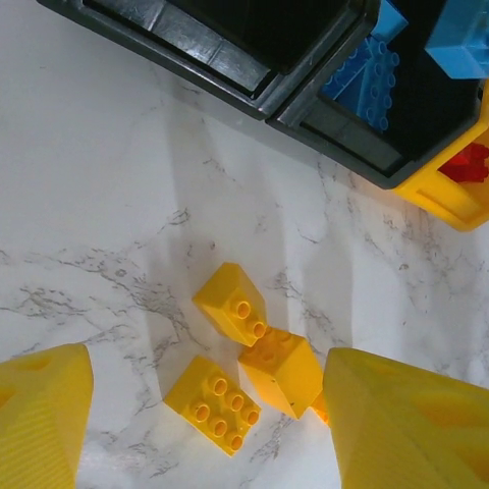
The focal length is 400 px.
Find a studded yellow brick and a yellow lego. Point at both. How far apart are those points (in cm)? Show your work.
Studded yellow brick: at (229, 300), depth: about 20.6 cm
Yellow lego: at (204, 396), depth: about 20.9 cm
Difference in the image plane: about 5.3 cm
Depth difference = 20.9 - 20.6 = 0.3 cm
Distance = sqrt(difference in the image plane^2 + depth difference^2) = sqrt(5.3^2 + 0.3^2) = 5.3 cm
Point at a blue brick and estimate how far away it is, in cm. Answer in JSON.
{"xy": [367, 96], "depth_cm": 27.0}
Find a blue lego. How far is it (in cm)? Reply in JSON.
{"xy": [467, 43], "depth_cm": 17.8}
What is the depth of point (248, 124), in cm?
24.3
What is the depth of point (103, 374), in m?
0.199
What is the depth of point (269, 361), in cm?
22.9
